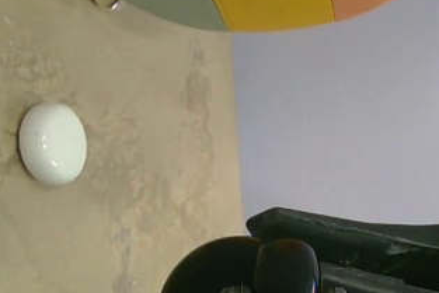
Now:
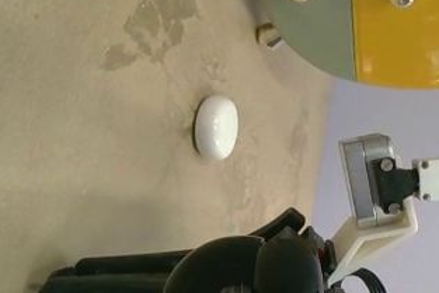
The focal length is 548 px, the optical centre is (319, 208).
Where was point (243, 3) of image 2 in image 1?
out of view
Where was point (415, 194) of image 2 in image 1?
moved
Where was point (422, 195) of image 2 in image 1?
moved
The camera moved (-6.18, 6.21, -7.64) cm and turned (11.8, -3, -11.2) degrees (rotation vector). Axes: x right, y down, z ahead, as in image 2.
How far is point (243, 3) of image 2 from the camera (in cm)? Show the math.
In image 1: out of view, so can't triangulate
Depth by eye ≈ 46.2 cm
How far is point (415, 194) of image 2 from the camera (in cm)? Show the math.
In image 1: it moved, so can't triangulate
Depth by eye ≈ 23.7 cm
